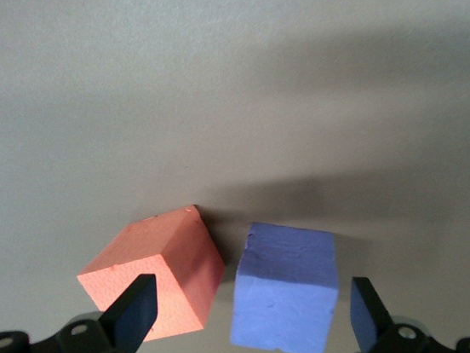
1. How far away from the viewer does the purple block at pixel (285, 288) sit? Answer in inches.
7.6
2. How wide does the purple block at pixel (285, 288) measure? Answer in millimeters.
60
